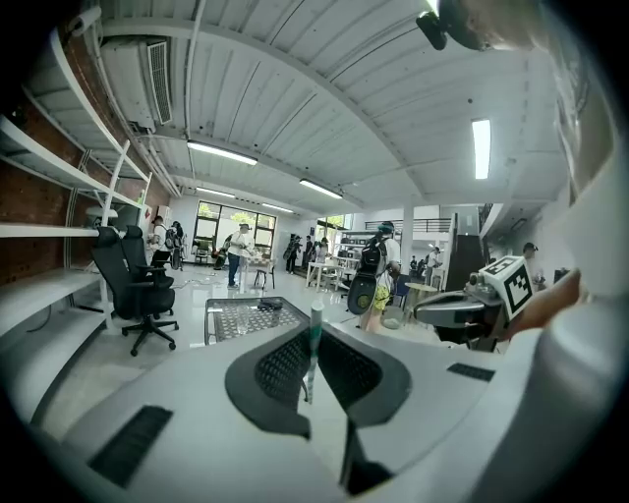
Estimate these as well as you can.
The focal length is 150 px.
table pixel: (231, 315)
